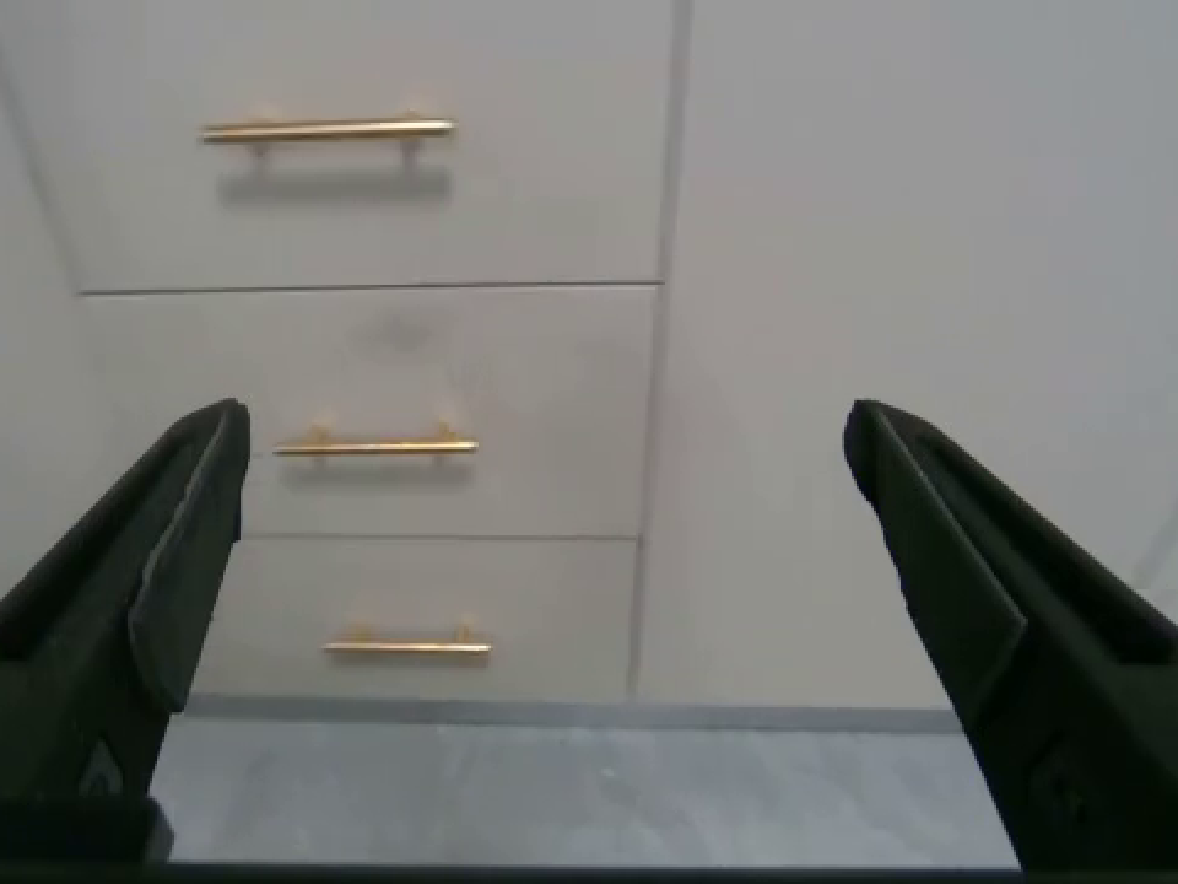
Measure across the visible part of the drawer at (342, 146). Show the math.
Real span ~ 36.9 cm
Endpoints: (30, 146), (663, 146)
Apparent span = 663 - 30 = 633 px
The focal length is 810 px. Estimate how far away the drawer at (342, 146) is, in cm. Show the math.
Distance = focal length * real span / apparent span = 810 * 36.9 / 633 = 47.2 cm
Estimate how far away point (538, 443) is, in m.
0.569
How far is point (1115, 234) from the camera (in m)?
0.462
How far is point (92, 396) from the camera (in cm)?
57.6
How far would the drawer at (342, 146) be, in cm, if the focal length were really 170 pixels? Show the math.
Distance = focal length * real span / apparent span = 170 * 36.9 / 633 = 9.9 cm
